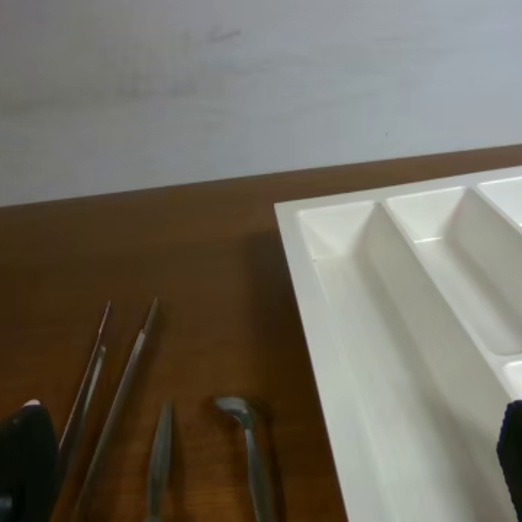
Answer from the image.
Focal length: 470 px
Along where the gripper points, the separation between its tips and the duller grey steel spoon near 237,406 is 15.8 cm.
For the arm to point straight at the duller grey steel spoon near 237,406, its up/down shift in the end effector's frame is 14.2 cm down.
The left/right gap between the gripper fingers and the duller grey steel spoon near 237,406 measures 2.8 cm to the left.
